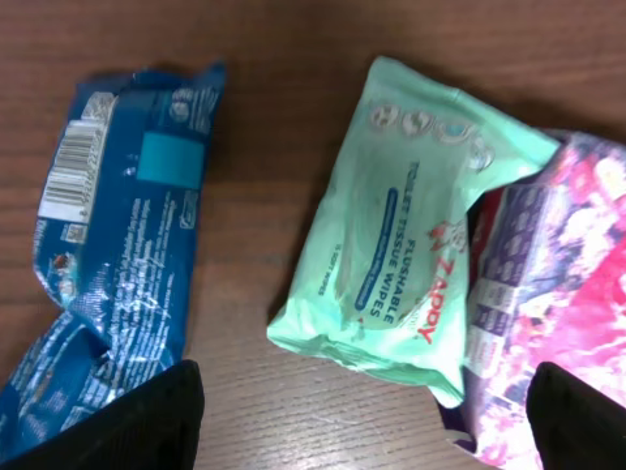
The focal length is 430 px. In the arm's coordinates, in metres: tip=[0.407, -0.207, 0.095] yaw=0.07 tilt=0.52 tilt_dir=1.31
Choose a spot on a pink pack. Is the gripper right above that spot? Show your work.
Pink pack: at (625, 250)
Spot straight below the gripper: (325, 326)
Gap right in the image ≈ 0.103 m
Gap up in the image ≈ 0.032 m
Image right, in the arm's axes = (cos(yaw), sin(yaw)) = (cos(0.07), sin(0.07)) = (0.998, 0.070)
Image up, in the arm's axes = (-sin(yaw), cos(yaw)) = (-0.070, 0.998)
Move = gap right × image right + gap up × image up = 0.103 × (0.998, 0.070) + 0.032 × (-0.070, 0.998) = (0.101, 0.039) m
New position = tip + move = (0.407, -0.207) + (0.101, 0.039) = (0.508, -0.168) m
Length of the move = √(0.101² + 0.039²) = 0.108 m
Lined up (within 0.02 m)? 0.108 ≥ 0.02, so no
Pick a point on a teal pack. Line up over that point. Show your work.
Teal pack: at (373, 315)
Spot straight below the gripper: (325, 326)
Gap right in the image ≈ 0.017 m
Gap up in the image ≈ 0.007 m
Image right, in the arm's axes = (cos(yaw), sin(yaw)) = (cos(0.07), sin(0.07)) = (0.998, 0.070)
Image up, in the arm's axes = (-sin(yaw), cos(yaw)) = (-0.070, 0.998)
Move = gap right × image right + gap up × image up = 0.017 × (0.998, 0.070) + 0.007 × (-0.070, 0.998) = (0.016, 0.008) m
New position = tip + move = (0.407, -0.207) + (0.016, 0.008) = (0.423, -0.199) m
Length of the move = √(0.016² + 0.008²) = 0.018 m
Lined up already (within 0.02 m)? 0.018 < 0.02, so yes
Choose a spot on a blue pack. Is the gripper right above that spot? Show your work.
Blue pack: at (120, 197)
Spot straight below the gripper: (325, 326)
Gap right in the image ≈ -0.072 m
Gap up in the image ≈ 0.047 m
Image right, in the arm's axes = (cos(yaw), sin(yaw)) = (cos(0.07), sin(0.07)) = (0.998, 0.070)
Image up, in the arm's axes = (-sin(yaw), cos(yaw)) = (-0.070, 0.998)
Move = gap right × image right + gap up × image up = -0.072 × (0.998, 0.070) + 0.047 × (-0.070, 0.998) = (-0.075, 0.042) m
New position = tip + move = (0.407, -0.207) + (-0.075, 0.042) = (0.332, -0.165) m
Length of the move = √((-0.075)² + 0.042²) = 0.086 m
Lined up (within 0.02 m)? 0.086 ≥ 0.02, so no
